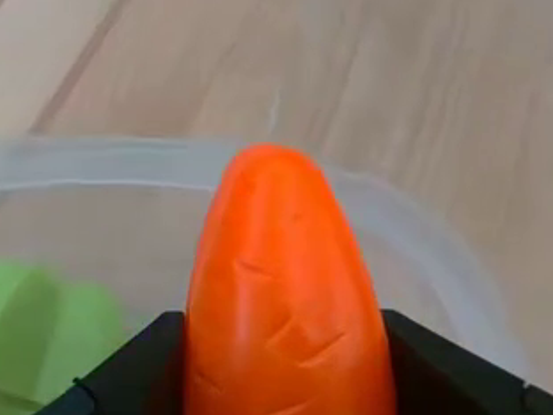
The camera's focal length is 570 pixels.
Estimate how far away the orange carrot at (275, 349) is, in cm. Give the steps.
Real size ≈ 3.2 cm
Edge pixels: (185, 349), (389, 349)
Size in pixels = 389 − 185 = 204 px
Depth = focal length × real size ÷ size in pixels = 570 × 3.2 ÷ 204 = 8.9 cm
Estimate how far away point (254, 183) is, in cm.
9.8
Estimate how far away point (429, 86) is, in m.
0.213
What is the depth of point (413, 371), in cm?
8.4
